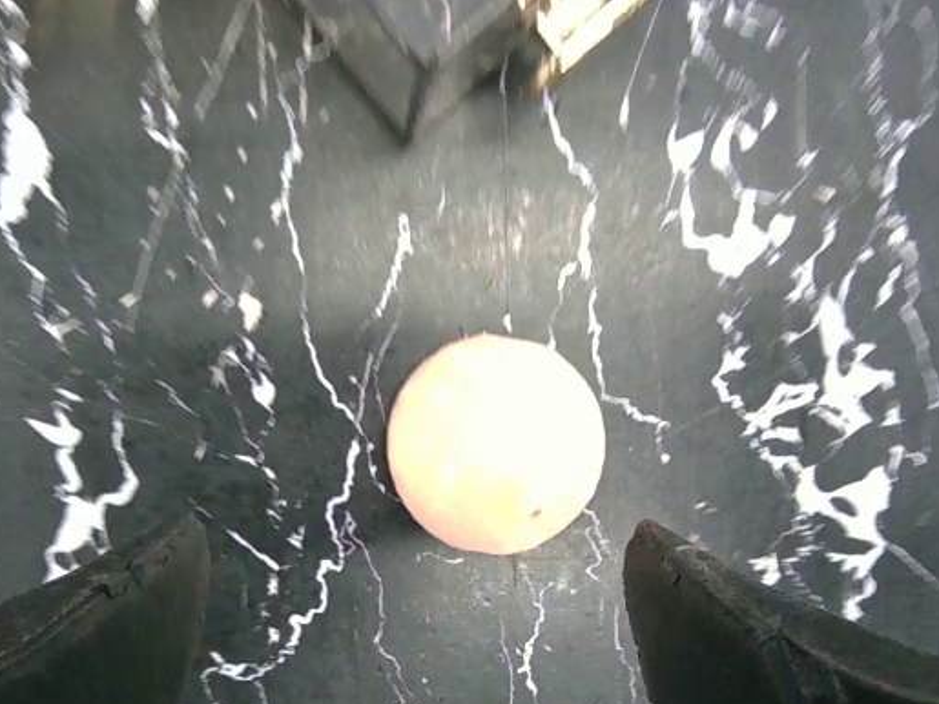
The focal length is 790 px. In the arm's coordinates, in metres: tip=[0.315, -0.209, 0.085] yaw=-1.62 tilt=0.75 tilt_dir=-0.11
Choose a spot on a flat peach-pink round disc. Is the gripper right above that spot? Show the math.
Flat peach-pink round disc: at (495, 442)
Going straight down, the gripper lands at: (402, 481)
Gap right in the picture ≈ 0.023 m
Gap up in the picture ≈ 0.011 m
Picture right, in the arm's axes = (cos(yaw), sin(yaw)) = (cos(-1.62), sin(-1.62)) = (-0.049, -0.999)
Picture up, in the arm's axes = (-sin(yaw), cos(yaw)) = (0.999, -0.049)
Move = gap right × picture right + gap up × picture up = 0.023 × (-0.049, -0.999) + 0.011 × (0.999, -0.049) = (0.010, -0.024) m
New position = tip + move = (0.315, -0.209) + (0.010, -0.024) = (0.325, -0.233) m
Length of the move = √(0.010² + (-0.024)²) = 0.026 m
Lined up (within 0.02 m)? 0.026 ≥ 0.02, so no
